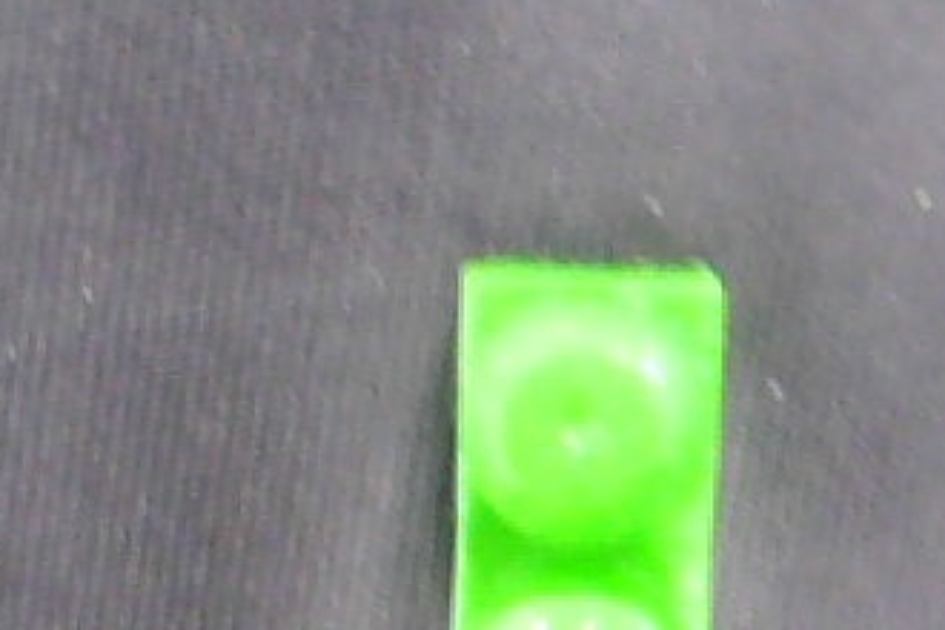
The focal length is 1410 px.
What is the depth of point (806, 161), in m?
0.184
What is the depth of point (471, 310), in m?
0.164
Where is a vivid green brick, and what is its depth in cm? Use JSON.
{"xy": [594, 362], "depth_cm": 15.3}
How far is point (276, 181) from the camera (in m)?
0.185
